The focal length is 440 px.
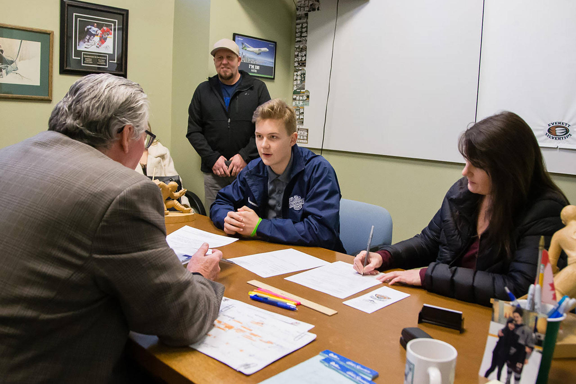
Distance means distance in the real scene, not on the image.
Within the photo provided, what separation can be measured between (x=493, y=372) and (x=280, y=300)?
1.79 feet

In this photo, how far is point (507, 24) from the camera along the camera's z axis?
2.93 metres

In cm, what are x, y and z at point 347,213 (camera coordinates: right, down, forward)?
(30, 11, 223)

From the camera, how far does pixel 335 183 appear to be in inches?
80.4

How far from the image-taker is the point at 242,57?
13.5ft

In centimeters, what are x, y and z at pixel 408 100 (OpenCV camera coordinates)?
(95, -72, 348)

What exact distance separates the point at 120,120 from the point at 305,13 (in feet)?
11.8

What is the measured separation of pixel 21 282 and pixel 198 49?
352 cm

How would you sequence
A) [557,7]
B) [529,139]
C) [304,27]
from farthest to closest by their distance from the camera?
[304,27] > [557,7] > [529,139]

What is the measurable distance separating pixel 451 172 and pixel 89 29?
3.23m

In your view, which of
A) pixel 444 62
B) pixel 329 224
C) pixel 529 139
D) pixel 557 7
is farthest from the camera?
pixel 444 62

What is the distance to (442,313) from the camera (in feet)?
3.77

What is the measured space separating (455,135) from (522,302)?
8.43ft

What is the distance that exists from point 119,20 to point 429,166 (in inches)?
117

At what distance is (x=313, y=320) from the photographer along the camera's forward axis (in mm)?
1133

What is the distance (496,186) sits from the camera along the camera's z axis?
1454mm

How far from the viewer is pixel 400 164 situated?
3584 millimetres

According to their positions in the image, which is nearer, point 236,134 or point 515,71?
point 515,71

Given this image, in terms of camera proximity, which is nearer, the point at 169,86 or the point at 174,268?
the point at 174,268

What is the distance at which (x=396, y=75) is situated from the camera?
140 inches

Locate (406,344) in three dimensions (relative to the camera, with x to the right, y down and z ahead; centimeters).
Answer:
(26, 33, 96)

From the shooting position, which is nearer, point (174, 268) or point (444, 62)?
point (174, 268)

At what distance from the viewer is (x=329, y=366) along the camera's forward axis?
3.01ft
